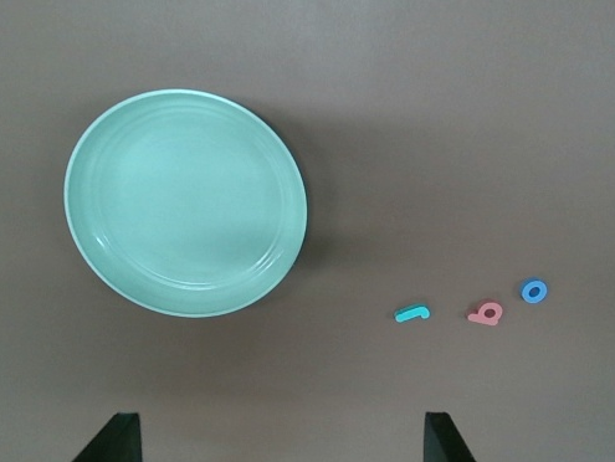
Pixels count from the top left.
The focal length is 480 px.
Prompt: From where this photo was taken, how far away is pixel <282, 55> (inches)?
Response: 15.1

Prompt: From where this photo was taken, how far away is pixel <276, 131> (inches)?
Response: 16.0

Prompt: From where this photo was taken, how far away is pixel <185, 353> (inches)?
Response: 18.8

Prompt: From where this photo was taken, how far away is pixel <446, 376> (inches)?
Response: 19.7

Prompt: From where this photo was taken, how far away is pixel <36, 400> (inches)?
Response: 19.3

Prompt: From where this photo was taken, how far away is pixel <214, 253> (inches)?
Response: 17.2

